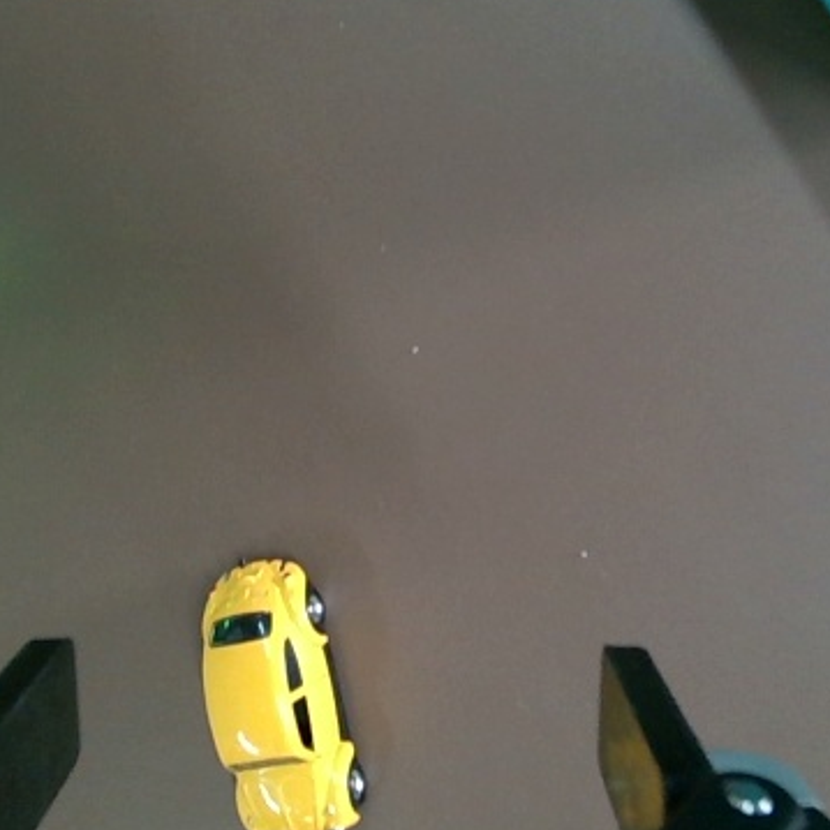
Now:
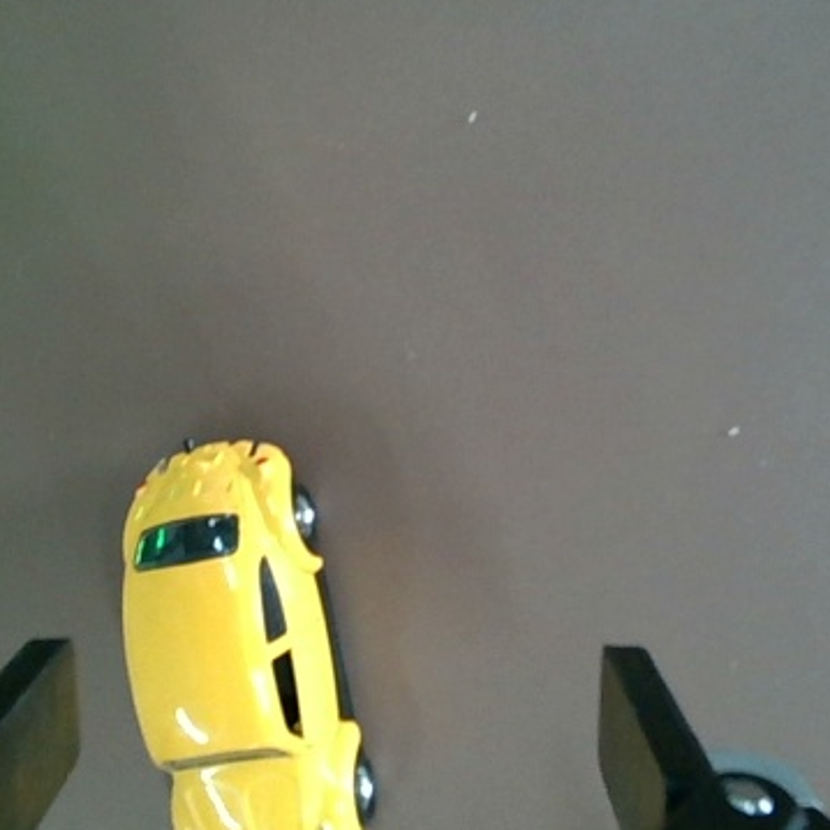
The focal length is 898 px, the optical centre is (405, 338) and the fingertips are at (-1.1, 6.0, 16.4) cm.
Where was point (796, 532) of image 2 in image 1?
[627, 620]
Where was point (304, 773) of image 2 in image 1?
[316, 773]
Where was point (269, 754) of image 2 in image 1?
[293, 761]
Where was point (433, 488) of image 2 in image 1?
[398, 590]
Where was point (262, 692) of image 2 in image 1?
[287, 722]
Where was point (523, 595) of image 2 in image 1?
[458, 659]
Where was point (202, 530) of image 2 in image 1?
[250, 621]
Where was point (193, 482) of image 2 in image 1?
[244, 589]
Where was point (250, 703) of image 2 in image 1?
[280, 729]
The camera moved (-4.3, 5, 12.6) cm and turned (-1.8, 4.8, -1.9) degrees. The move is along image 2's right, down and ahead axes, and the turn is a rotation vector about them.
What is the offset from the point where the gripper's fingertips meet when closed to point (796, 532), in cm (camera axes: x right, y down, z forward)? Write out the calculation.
Match in image 1: (627, 620)
Lens distortion: small
Without the rotation = (627, 620) rotated by (1.8, -4.8, 1.9) degrees = (538, 591)
Shift in x = 538 - 796 = -258 px
Pixels from centre = 538 - 405 = 133 px
Depth = (focal length · move right - pixels from centre · move ahead) / shift = (898 · (-4.3) - 133 · 12.6) / (-258) = (-3861.4 - 1675.8) / (-258) = -5537.2 / (-258) = 21.5 cm
Right of the camera = (x - centre x) · depth / focal length = (796 - 405) · 21.5 / 898 = 9.4 cm
Down from the camera = (y - centre y) · depth / focal length = (532 - 338) · 21.5 / 898 = 4.6 cm
From the fingertips = (right, down, depth) - fingertips = (9.4, 4.6, 21.5) - (-1.1, 6.0, 16.4) = (10.5, -1.4, 5.1) cm
Between the fingers? no
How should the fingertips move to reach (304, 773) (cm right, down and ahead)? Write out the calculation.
Match in image 1: (316, 773)
Lens distortion: small
Without the rotation = (316, 773) rotated by (1.8, -4.8, 1.9) degrees = (227, 739)
Shift in x = 227 - 304 = -77 px
Pixels from centre = 227 - 405 = -178 px
Depth = (focal length · move right - pixels from centre · move ahead) / shift = (898 · (-4.3) - (-178) · 12.6) / (-77) = (-3861.4 - (-2242.8)) / (-77) = -1618.6 / (-77) = 21.0 cm
Right of the camera = (x - centre x) · depth / focal length = (304 - 405) · 21.0 / 898 = -2.4 cm
Down from the camera = (y - centre y) · depth / focal length = (773 - 338) · 21.0 / 898 = 10.2 cm
From the fingertips = (right, down, depth) - fingertips = (-2.4, 10.2, 21.0) - (-1.1, 6.0, 16.4) = (-1.3, 4.2, 4.6) cm
Between the fingers? no
